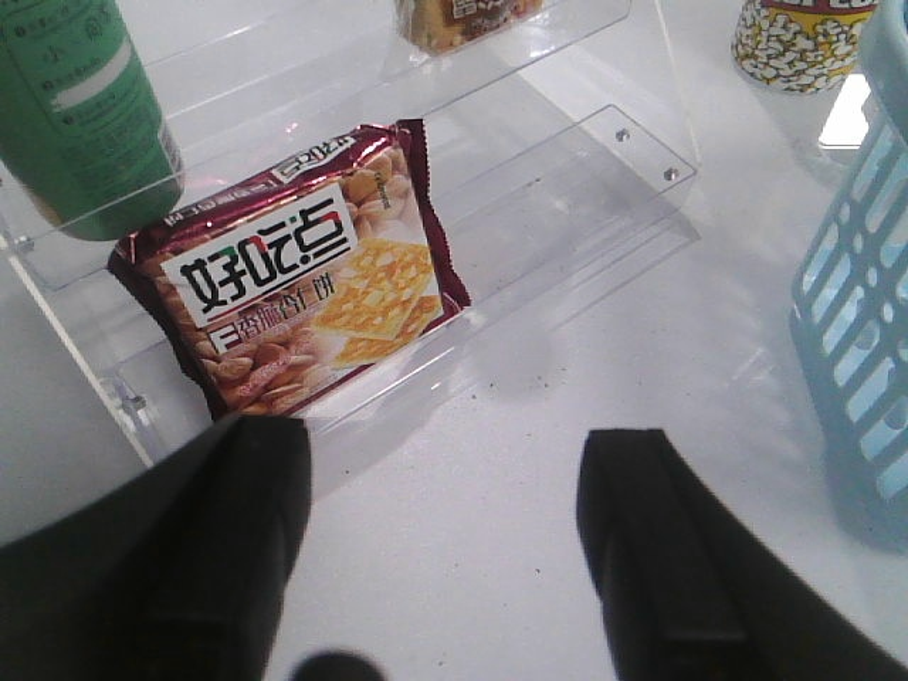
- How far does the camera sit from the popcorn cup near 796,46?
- about 0.490 metres
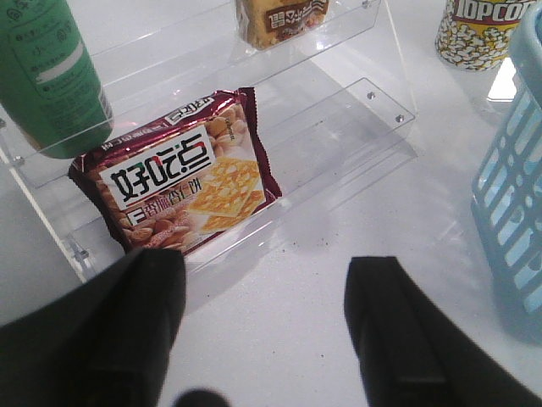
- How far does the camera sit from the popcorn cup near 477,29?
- about 0.481 metres
